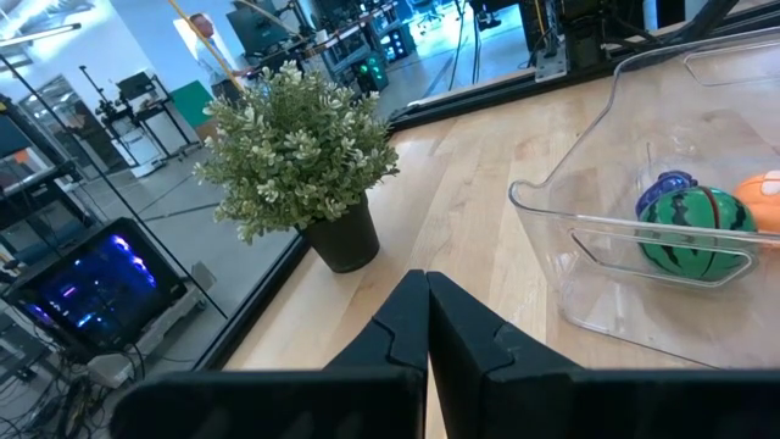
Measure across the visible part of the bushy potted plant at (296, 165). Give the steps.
True size ~ 14.4 cm
Edge pixels: (275, 230), (325, 78)
Size in the image = sqrt((325 - 275)**2 + (230 - 78)**2) = 160 px
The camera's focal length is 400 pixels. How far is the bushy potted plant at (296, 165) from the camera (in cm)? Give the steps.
Distance from the camera = focal length * true size / size in the image = 400 * 14.4 / 160 = 36.0 cm
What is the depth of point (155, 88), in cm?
500.8
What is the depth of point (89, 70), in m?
4.629
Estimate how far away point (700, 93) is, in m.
0.365
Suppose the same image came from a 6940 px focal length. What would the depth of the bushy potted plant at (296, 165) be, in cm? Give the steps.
Distance from the camera = focal length * true size / size in the image = 6940 * 14.4 / 160 = 624.6 cm
